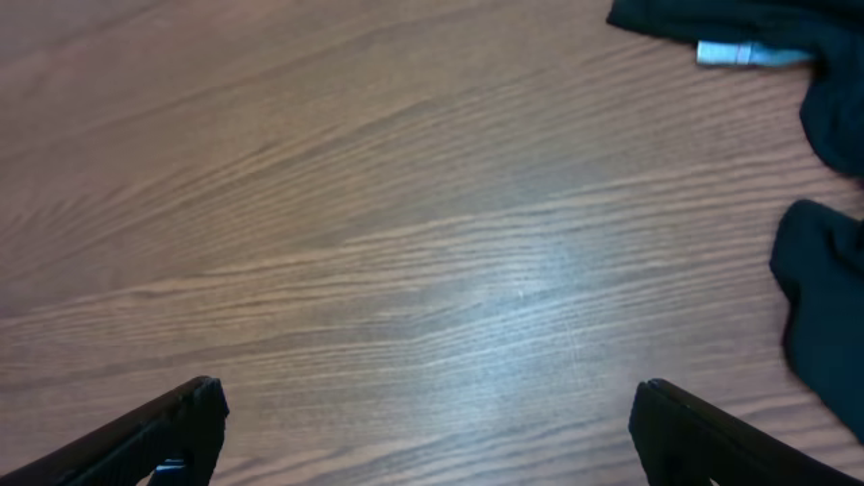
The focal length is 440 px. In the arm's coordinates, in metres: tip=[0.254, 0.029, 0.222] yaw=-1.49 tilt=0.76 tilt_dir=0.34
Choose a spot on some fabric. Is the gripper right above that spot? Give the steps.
Fabric: pixel (812, 26)
Where the gripper would land: (505, 386)
Error right in the picture: about 0.223 m
Error up in the picture: about 0.242 m
Picture right, in the arm's axes = (cos(yaw), sin(yaw)) = (cos(-1.49), sin(-1.49)) = (0.081, -0.997)
Picture up, in the arm's axes = (-sin(yaw), cos(yaw)) = (0.997, 0.081)
Move = error right * picture right + error up * picture up = 0.223 * (0.081, -0.997) + 0.242 * (0.997, 0.081) = (0.259, -0.203) m
Target = tip + move = (0.254, 0.029) + (0.259, -0.203) = (0.513, -0.174) m
Length of the move = sqrt(0.259^2 + (-0.203)^2) = 0.329 m
Lined up (within 0.02 m)? 0.329 >= 0.02, so no
